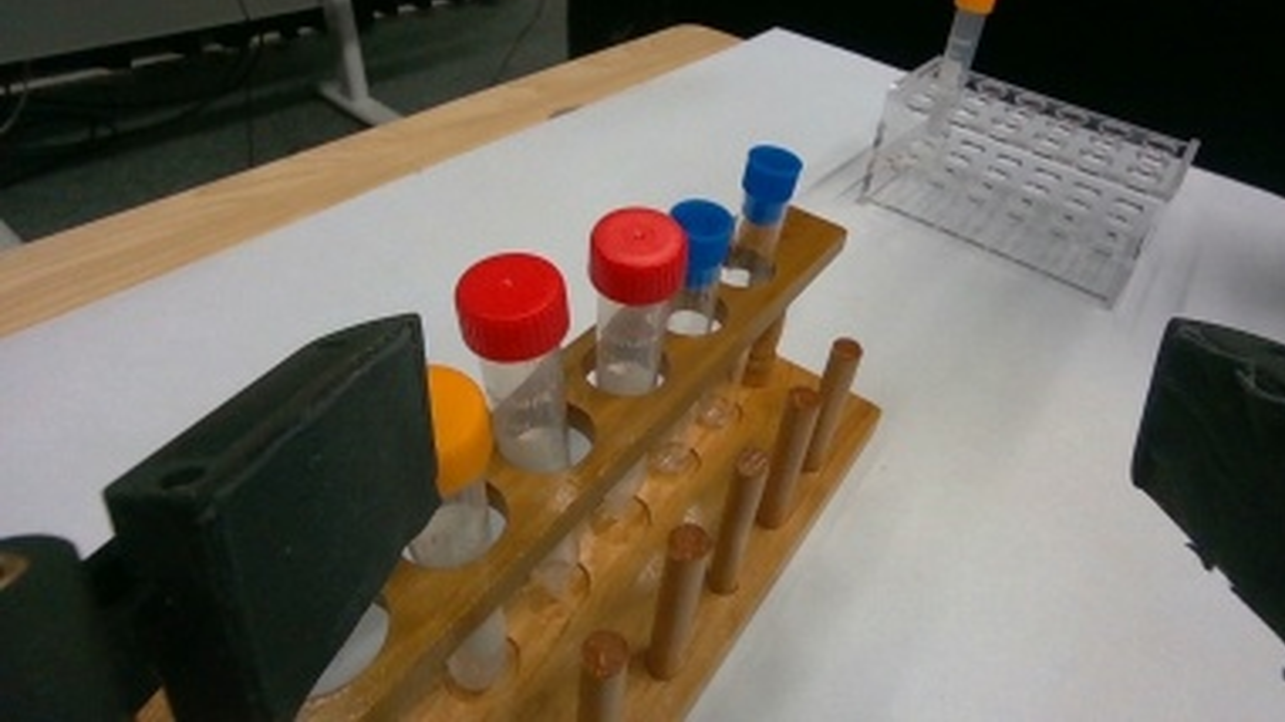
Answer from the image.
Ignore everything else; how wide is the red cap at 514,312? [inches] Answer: 0.7 inches
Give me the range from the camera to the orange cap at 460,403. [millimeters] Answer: 129 millimeters
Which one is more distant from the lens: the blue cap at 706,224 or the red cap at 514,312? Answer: The blue cap
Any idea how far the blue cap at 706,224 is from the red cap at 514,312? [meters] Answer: 0.065 meters
